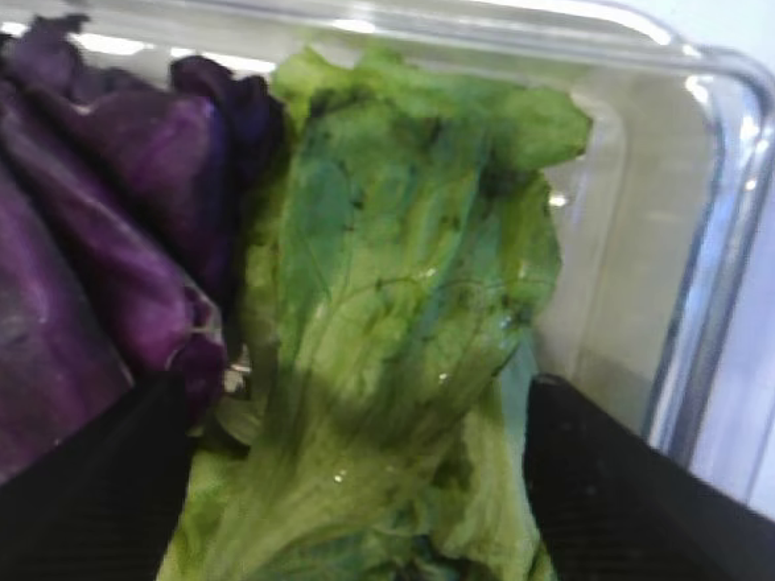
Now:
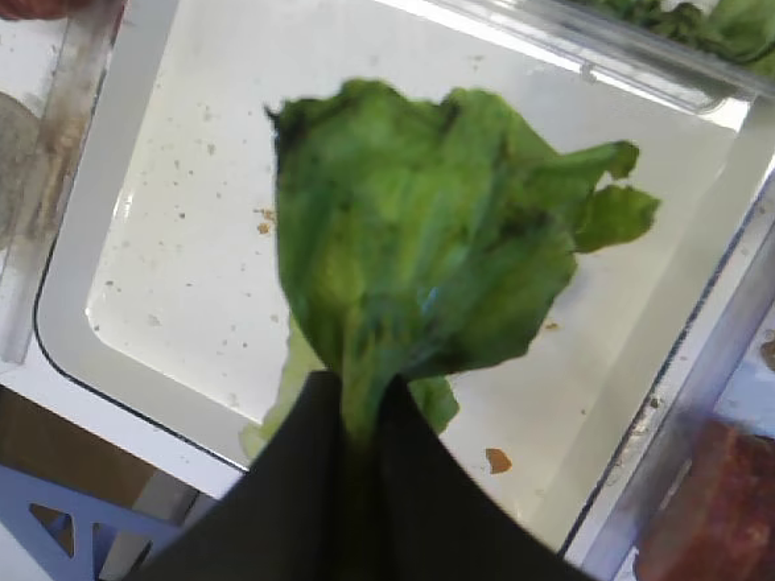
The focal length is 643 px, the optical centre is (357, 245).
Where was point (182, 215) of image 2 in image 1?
out of view
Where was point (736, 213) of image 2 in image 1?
out of view
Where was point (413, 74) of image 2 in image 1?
out of view
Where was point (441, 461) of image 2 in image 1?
on the gripper
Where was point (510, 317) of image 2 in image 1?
moved
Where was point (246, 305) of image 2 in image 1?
out of view
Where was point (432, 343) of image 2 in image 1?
moved
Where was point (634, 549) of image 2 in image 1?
out of view
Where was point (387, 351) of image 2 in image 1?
moved
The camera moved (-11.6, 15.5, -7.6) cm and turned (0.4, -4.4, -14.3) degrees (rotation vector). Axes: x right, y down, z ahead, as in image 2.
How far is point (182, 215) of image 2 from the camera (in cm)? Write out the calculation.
Match in image 1: out of view, so can't triangulate
Depth: about 30.0 cm
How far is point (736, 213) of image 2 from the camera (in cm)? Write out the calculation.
Match in image 1: out of view, so can't triangulate
Depth: about 24.6 cm
